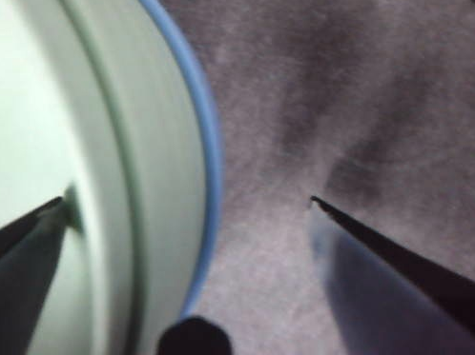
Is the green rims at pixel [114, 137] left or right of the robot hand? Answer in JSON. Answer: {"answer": "left"}
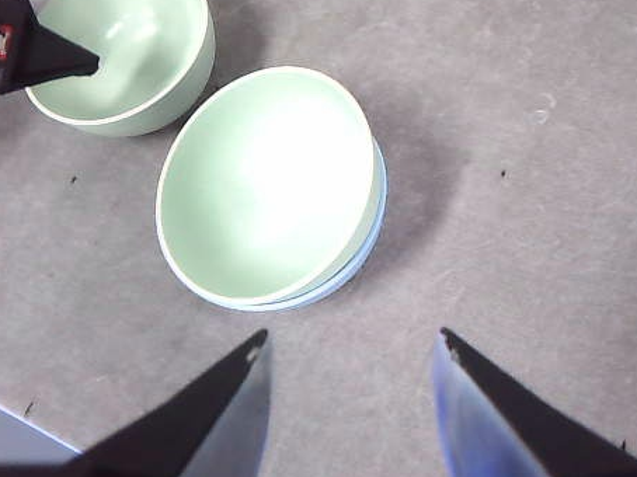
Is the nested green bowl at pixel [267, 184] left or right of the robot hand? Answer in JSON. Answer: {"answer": "left"}
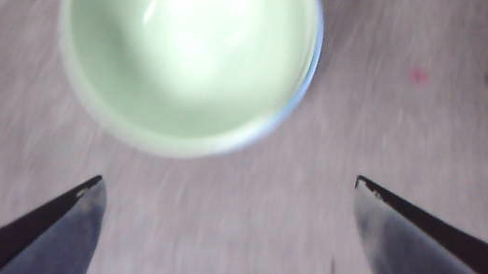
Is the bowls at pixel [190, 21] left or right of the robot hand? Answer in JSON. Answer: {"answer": "left"}
